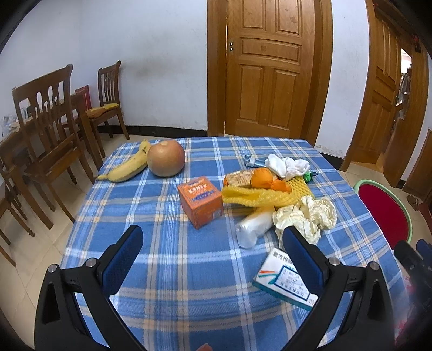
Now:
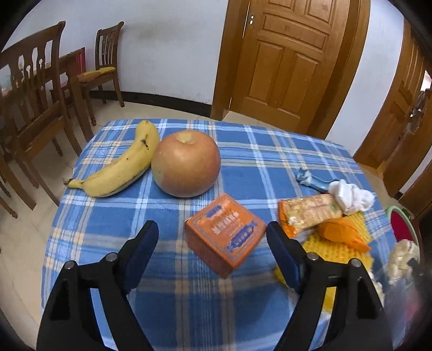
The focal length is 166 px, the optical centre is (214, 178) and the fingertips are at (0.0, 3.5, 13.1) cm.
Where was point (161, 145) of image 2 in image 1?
[151, 147]
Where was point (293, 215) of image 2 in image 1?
[232, 180]
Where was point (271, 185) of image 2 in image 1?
[223, 168]
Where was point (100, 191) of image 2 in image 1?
[119, 176]
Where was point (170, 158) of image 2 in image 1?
[155, 152]
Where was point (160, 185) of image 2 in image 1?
[151, 169]
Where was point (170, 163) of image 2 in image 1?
[155, 155]
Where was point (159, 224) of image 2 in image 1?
[151, 190]
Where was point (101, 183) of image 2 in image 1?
[119, 171]
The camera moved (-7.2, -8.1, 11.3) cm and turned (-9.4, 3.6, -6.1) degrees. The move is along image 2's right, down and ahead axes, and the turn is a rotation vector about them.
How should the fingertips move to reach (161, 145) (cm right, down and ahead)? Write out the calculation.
Match in image 1: (151, 147)
Lens distortion: too large to triangulate
Depth by eye ≈ 14.2 cm
Right of the camera ≈ -4.7 cm
Down from the camera ≈ -3.0 cm
From the fingertips = (right, down, depth) − fingertips = (-4.7, -3.0, 14.2) − (0.0, 3.5, 13.1) = (-4.7, -6.5, 1.1) cm
If I closed now, would that point be between the fingertips? no
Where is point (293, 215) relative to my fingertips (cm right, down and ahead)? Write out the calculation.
Match in image 1: (232, 180)
Lens distortion: too large to triangulate
Depth by eye ≈ 16.3 cm
Right of the camera ≈ 8.7 cm
Down from the camera ≈ 4.0 cm
From the fingertips = (right, down, depth) − fingertips = (8.7, 4.0, 16.3) − (0.0, 3.5, 13.1) = (8.7, 0.5, 3.2) cm
If I closed now, would that point be between the fingertips? no
